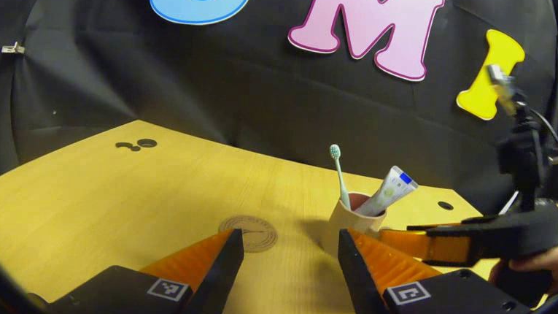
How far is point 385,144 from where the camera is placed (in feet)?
1.981

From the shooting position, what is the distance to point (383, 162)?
2.095ft

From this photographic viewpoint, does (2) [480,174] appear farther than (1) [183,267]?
Yes

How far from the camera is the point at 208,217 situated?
0.362 metres

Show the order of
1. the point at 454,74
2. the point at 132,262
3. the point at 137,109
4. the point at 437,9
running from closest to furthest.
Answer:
1. the point at 132,262
2. the point at 437,9
3. the point at 454,74
4. the point at 137,109

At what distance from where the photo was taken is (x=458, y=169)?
2.066 ft

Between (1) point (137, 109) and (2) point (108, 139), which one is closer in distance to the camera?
(2) point (108, 139)

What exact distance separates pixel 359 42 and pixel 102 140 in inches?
27.05

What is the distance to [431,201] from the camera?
582mm

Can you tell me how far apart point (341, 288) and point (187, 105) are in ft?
1.963

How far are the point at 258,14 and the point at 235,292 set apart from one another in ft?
1.911

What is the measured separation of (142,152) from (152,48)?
0.306 metres

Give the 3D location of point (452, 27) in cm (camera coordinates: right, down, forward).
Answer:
(45.0, -36.6, 38.8)

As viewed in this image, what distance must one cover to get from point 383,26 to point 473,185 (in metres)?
0.741

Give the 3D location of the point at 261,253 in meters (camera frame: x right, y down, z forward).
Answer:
(-0.027, 0.161, 0.317)

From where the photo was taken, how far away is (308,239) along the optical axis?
36.7 centimetres

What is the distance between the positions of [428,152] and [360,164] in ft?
0.730

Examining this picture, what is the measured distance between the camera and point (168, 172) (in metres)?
0.452

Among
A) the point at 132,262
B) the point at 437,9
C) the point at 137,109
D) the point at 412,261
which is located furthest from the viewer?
the point at 137,109

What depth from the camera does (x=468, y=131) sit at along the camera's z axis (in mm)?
545

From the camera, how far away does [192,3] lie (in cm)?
41.3

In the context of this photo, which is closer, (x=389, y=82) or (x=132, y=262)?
(x=132, y=262)

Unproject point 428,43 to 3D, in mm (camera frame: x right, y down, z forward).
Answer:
(372, -310, 427)
